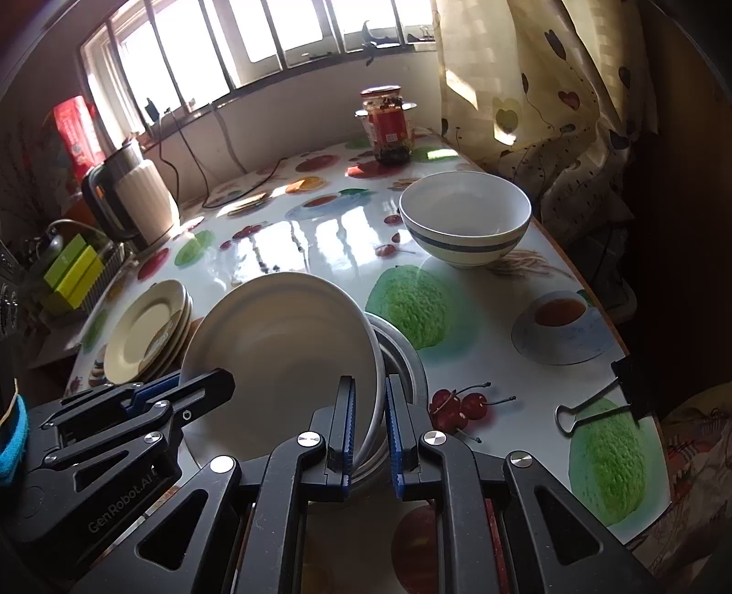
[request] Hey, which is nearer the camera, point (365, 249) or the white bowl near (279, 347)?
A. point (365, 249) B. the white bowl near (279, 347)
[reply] B
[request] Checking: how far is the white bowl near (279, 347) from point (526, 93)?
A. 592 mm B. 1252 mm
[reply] A
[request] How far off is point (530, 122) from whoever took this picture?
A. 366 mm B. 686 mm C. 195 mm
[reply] A
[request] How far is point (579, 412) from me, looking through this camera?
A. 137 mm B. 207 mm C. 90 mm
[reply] A
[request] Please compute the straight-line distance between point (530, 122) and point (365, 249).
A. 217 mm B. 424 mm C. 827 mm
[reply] B
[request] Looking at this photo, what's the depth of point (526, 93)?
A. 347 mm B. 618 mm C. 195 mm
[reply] A
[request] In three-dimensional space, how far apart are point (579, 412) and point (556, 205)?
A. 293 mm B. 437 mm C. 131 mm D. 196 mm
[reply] B
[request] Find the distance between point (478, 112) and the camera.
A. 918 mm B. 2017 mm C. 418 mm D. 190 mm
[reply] C
